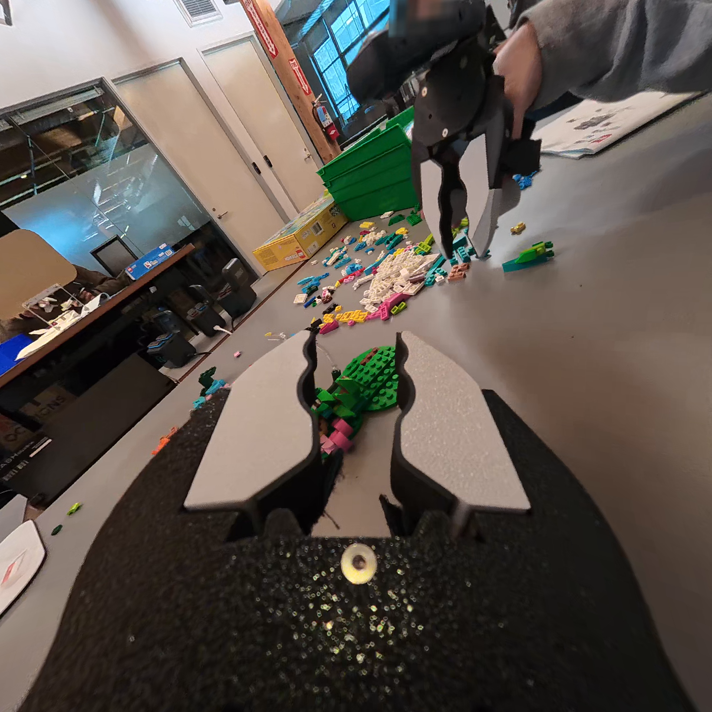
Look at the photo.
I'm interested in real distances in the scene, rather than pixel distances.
straight-line distance the spot at pixel (x=147, y=152) to the spot at pixel (x=183, y=491) = 4.60 m.
the spot at pixel (x=3, y=100) vs the spot at pixel (x=475, y=136) depth delta = 2.29 m.
camera depth of the spot at pixel (x=106, y=214) = 3.11 m.
lens-to-spot at pixel (x=183, y=491) distance = 0.06 m.
distance from camera to the spot at pixel (x=62, y=37) = 2.76 m.
